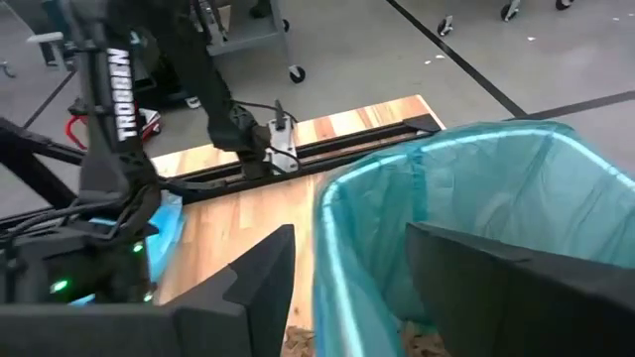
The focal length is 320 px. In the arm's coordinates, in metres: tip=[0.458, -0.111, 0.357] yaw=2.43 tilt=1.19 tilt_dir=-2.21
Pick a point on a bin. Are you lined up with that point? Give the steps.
Bin: at (506, 181)
Where the gripper would land if it went straight down: (365, 322)
Error right in the picture ≈ 0.113 m
Error up in the picture ≈ 0.107 m
Picture right, in the arm's axes = (cos(yaw), sin(yaw)) = (cos(2.43), sin(2.43)) = (-0.757, 0.653)
Picture up, in the arm's axes = (-sin(yaw), cos(yaw)) = (-0.653, -0.757)
Move = error right * picture right + error up * picture up = 0.113 * (-0.757, 0.653) + 0.107 * (-0.653, -0.757) = (-0.155, -0.007) m
New position = tip + move = (0.458, -0.111) + (-0.155, -0.007) = (0.303, -0.118) m
Distance to move = sqrt((-0.155)^2 + (-0.007)^2) = 0.155 m
Lined up (within 0.02 m)? 0.155 >= 0.02, so no
